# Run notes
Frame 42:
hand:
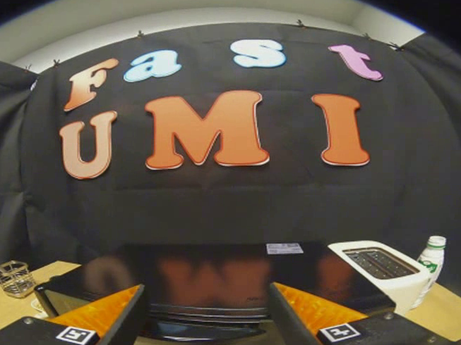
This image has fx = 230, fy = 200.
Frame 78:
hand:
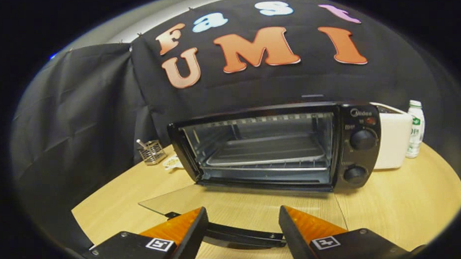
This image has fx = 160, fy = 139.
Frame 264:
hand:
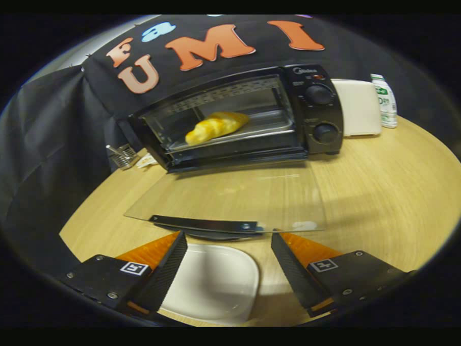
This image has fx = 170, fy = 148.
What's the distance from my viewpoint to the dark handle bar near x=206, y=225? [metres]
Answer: 0.173 m.
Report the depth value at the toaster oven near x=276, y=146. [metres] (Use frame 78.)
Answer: 0.349 m.
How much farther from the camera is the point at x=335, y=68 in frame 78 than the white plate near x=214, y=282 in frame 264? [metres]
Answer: 0.421 m.
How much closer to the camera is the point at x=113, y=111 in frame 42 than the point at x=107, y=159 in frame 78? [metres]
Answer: 0.127 m.
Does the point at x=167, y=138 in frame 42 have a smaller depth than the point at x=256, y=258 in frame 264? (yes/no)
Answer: No.
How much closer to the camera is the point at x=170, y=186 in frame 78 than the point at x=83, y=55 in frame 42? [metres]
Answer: 0.368 m.
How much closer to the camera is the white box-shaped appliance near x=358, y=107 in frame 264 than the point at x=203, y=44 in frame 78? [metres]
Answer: 0.535 m.
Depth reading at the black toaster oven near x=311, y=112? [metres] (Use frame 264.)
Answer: 0.191 m.
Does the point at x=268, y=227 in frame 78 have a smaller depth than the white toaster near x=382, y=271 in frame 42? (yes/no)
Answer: Yes.
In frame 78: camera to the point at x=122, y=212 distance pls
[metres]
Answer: 0.306 m.
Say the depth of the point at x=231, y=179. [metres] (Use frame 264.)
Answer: 0.304 m.
